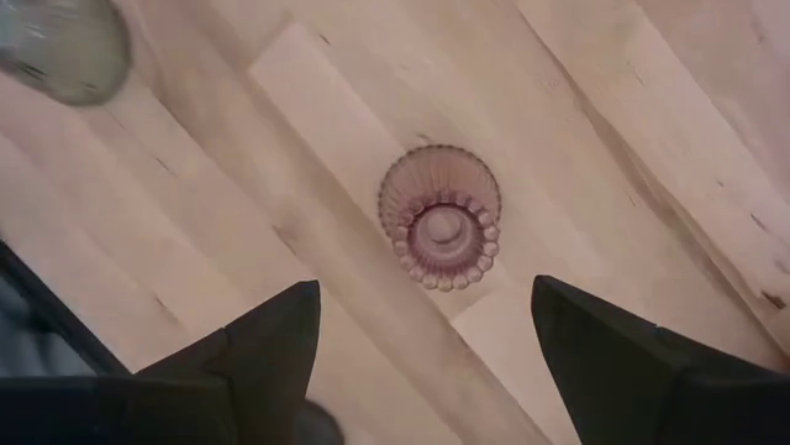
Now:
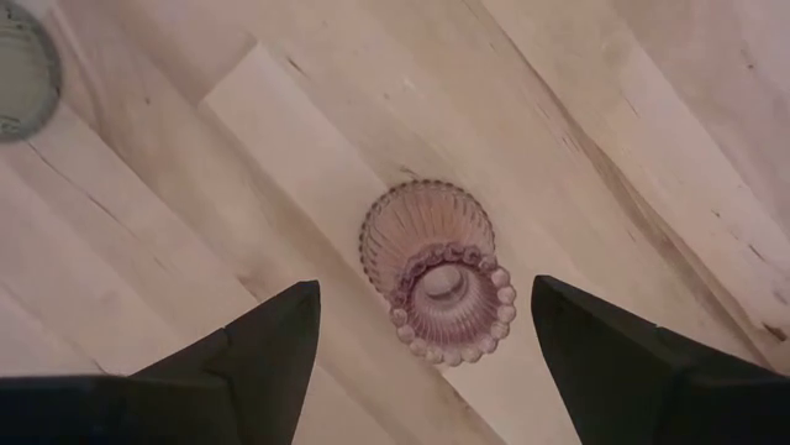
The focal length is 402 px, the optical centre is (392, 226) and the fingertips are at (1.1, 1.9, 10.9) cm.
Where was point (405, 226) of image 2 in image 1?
[415, 181]
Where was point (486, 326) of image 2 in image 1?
[475, 260]
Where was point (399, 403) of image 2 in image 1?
[410, 346]
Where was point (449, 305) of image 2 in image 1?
[448, 248]
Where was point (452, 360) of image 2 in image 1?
[444, 286]
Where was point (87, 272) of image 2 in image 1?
[149, 220]
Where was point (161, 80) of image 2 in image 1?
[210, 50]
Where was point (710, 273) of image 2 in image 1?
[711, 242]
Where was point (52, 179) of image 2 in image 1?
[123, 138]
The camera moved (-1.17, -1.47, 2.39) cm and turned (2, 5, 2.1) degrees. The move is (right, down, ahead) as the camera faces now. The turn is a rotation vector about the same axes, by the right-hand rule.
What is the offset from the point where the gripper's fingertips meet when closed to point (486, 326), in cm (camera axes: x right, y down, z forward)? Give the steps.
Same point in image 1: (475, 260)
Lens distortion: small
Corrected for the turn = (475, 260) rotated by (-2, -5, -2.1) degrees = (441, 271)
Parallax in y = 271 - 326 = -55 px
Pixels from centre = 271 - 226 = 45 px
Depth = (focal length * move down - pixels from centre * move ahead) / parallax = (402 * (-1.47) - 45 * 2.39) / (-55) = (-590.94 - 107.55) / (-55) = -698.49 / (-55) = 12.7 cm
Right of the camera = (x - centre x) * depth / focal length = (486 - 392) * 12.7 / 402 = 3.0 cm
Down from the camera = (y - centre y) * depth / focal length = (326 - 226) * 12.7 / 402 = 3.2 cm
From the fingertips = (right, down, depth) - fingertips = (3.0, 3.2, 12.7) - (1.1, 1.9, 10.9) = (1.9, 1.3, 1.8) cm
Would closing now pinch that exact spot? no
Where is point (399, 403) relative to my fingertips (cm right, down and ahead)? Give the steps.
Same point in image 1: (410, 346)
Lens distortion: small
Corrected for the turn = (410, 346) rotated by (-2, -5, -2.1) degrees = (380, 361)
Parallax in y = 361 - 403 = -42 px
Pixels from centre = 361 - 226 = 135 px
Depth = (focal length * move down - pixels from centre * move ahead) / parallax = (402 * (-1.47) - 135 * 2.39) / (-42) = (-590.94 - 322.65) / (-42) = -913.59 / (-42) = 21.8 cm
Right of the camera = (x - centre x) * depth / focal length = (399 - 392) * 21.8 / 402 = 0.4 cm
Down from the camera = (y - centre y) * depth / focal length = (403 - 226) * 21.8 / 402 = 9.6 cm
From the fingertips = (right, down, depth) - fingertips = (0.4, 9.6, 21.8) - (1.1, 1.9, 10.9) = (-0.7, 7.7, 10.9) cm
Would closing now pinch that exact spot? no
